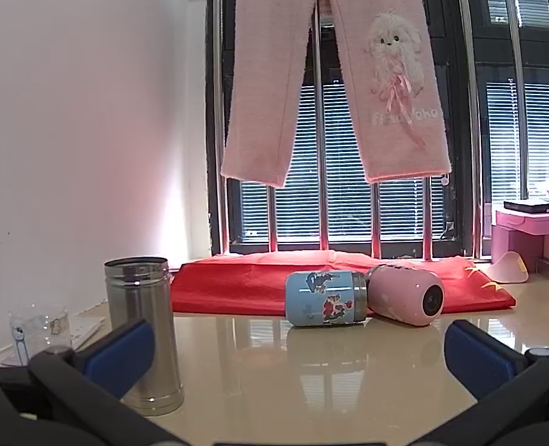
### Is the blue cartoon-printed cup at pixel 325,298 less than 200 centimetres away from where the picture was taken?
yes

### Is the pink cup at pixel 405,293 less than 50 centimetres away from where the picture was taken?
no

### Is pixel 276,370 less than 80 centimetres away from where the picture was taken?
yes

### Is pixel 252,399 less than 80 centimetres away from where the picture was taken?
yes

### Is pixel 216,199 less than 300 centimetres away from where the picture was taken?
yes

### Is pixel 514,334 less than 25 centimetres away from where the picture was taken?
no

